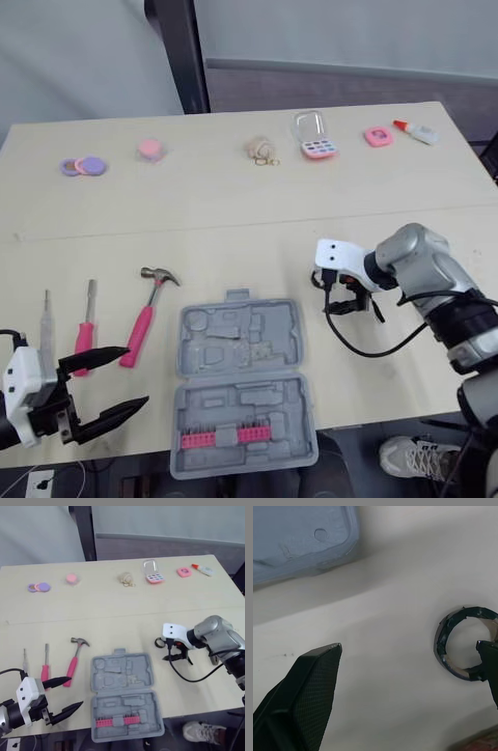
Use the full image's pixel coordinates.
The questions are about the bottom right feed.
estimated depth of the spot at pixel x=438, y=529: 12 cm
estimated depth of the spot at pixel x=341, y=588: 12 cm
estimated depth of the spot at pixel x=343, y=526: 11 cm
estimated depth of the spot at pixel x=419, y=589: 12 cm
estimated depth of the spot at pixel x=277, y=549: 12 cm
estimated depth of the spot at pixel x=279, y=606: 12 cm
